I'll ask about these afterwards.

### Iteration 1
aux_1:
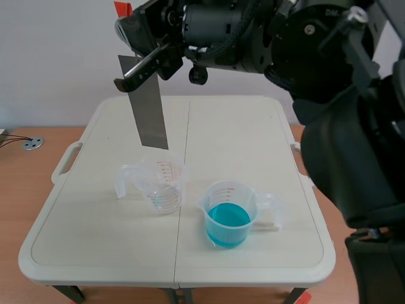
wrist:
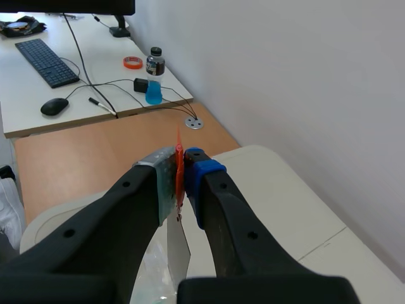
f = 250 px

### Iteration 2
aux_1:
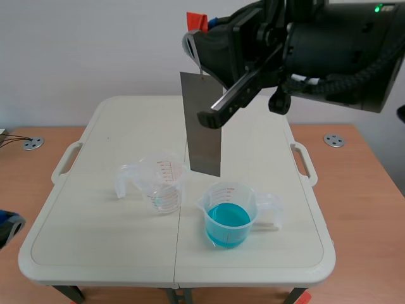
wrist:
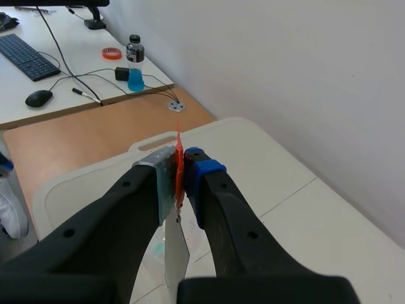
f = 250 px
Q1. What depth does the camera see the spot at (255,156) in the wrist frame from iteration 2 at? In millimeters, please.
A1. About 606 mm.

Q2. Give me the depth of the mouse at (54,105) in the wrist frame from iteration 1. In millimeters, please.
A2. Estimated at 886 mm.

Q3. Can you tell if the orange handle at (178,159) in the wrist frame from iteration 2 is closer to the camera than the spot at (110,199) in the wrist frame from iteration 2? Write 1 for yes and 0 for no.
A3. 0

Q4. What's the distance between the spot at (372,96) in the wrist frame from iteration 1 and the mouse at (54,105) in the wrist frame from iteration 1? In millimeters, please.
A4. I'd say 977 mm.

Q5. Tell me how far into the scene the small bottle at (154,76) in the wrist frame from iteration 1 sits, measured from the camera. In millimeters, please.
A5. 965 mm from the camera.

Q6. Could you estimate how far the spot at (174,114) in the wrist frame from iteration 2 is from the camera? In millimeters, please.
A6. Roughly 1033 mm.

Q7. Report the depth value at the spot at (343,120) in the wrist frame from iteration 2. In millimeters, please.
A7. I'd say 631 mm.

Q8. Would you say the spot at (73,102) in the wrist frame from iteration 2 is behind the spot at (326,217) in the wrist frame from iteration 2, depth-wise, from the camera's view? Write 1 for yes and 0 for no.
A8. 1

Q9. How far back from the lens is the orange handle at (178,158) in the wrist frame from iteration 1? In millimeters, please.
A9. Around 122 mm.

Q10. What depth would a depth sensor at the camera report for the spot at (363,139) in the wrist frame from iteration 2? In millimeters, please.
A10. The camera is 606 mm from the spot at (363,139) in the wrist frame from iteration 2.

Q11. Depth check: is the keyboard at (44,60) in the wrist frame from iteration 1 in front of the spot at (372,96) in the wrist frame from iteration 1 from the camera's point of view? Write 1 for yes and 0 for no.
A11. 0

